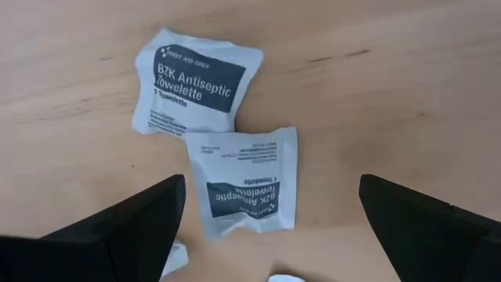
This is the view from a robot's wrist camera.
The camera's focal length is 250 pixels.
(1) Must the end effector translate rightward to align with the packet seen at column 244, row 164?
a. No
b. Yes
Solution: a. No
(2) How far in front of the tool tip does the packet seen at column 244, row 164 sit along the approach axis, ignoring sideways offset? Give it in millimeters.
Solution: 8 millimeters
